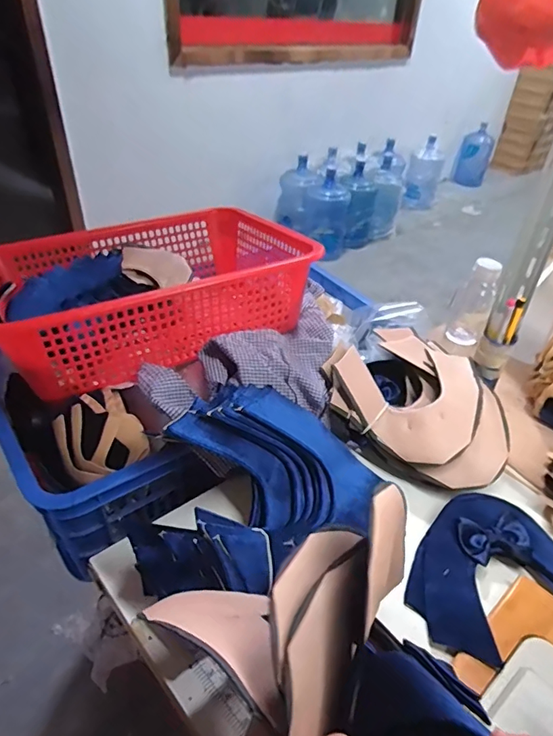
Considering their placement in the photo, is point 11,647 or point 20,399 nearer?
point 20,399

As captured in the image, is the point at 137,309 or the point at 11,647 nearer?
the point at 137,309

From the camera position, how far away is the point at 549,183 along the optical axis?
546 mm

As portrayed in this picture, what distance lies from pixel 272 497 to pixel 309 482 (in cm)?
4.9

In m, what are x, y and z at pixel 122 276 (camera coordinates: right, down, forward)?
(-0.200, -0.119, 0.654)

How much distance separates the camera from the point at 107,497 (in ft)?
1.71

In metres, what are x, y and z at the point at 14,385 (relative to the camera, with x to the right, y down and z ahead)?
(-0.321, 0.023, 0.607)

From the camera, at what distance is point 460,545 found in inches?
20.24

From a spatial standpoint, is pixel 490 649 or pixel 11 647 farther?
pixel 11 647

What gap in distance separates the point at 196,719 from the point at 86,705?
765 mm

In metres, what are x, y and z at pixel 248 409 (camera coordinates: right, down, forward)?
(-0.030, 0.048, 0.535)

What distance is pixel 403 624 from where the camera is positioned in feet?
1.51

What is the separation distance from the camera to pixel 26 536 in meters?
1.28

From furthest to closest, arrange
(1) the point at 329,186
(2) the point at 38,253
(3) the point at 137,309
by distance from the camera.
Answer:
(1) the point at 329,186, (2) the point at 38,253, (3) the point at 137,309

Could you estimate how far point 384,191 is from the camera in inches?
103.02

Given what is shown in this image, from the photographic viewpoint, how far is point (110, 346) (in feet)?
1.84

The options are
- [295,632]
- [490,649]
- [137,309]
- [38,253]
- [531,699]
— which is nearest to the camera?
[295,632]

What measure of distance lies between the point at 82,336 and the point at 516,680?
21.23 inches

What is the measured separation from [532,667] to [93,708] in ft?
3.01

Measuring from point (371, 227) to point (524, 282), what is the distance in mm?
2170

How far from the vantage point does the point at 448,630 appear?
450 mm

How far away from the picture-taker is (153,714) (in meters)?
0.96

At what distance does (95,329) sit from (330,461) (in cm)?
30.5
